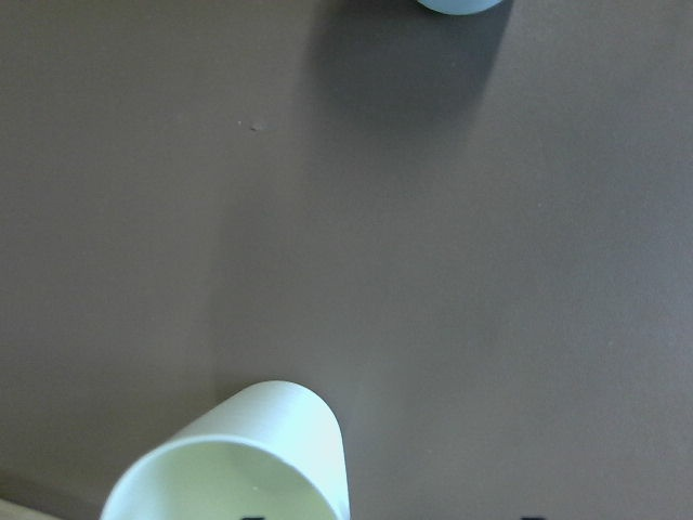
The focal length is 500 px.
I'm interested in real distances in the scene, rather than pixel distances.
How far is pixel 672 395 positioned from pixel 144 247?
242 mm

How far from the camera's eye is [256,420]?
165 millimetres

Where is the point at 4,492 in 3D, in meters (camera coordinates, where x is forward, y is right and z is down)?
(0.240, -0.166, 0.113)

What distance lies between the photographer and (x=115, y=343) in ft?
0.758

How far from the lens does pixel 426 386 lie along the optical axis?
22.3 centimetres

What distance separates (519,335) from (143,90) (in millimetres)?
198

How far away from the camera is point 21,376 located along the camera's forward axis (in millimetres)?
235

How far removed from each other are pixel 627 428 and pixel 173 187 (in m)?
0.226

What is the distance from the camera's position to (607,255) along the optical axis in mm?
213

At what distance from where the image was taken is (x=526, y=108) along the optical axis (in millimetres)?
212

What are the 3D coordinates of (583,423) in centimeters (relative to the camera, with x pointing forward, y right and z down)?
(21.9, 10.3, 7.2)

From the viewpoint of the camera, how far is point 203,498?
0.664ft

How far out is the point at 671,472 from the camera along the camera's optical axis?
218 millimetres

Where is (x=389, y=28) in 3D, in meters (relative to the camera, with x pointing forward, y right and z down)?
(0.213, 0.018, -0.098)

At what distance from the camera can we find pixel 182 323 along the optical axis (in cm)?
22.8

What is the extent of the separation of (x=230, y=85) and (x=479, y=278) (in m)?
0.138

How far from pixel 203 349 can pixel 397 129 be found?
5.17 inches
